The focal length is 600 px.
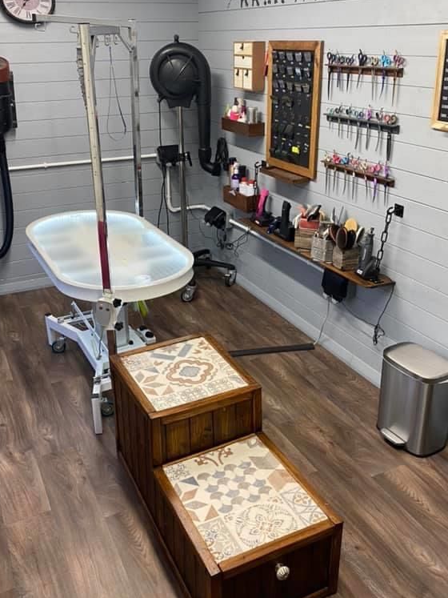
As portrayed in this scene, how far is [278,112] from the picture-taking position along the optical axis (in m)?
3.87

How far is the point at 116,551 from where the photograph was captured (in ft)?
7.84

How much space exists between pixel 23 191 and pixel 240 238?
5.65 ft

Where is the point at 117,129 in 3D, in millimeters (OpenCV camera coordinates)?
(-853, -1354, 4731)

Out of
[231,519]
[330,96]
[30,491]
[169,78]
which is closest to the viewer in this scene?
[231,519]

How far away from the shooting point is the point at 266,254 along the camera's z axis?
4455 millimetres

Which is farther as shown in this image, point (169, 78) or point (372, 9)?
point (169, 78)

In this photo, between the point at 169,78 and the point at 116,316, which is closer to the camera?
the point at 116,316

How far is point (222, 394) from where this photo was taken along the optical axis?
2354 mm

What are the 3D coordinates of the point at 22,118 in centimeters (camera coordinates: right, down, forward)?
(-149, -134, 440)

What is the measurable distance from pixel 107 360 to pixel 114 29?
5.59ft

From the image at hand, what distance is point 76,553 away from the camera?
93.7 inches

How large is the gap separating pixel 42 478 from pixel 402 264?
204cm

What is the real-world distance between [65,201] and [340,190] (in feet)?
7.69

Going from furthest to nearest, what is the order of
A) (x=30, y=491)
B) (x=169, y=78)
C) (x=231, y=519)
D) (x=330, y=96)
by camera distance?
(x=169, y=78), (x=330, y=96), (x=30, y=491), (x=231, y=519)

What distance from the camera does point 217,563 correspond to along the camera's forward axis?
6.18 ft

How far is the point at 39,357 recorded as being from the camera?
3.81m

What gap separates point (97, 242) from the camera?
12.1ft

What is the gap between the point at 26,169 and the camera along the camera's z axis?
14.9 ft

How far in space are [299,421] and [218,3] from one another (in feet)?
10.3

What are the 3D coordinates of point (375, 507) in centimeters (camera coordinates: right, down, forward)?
(64, 89, 259)

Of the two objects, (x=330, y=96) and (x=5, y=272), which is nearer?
(x=330, y=96)

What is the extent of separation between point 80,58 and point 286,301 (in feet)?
7.49
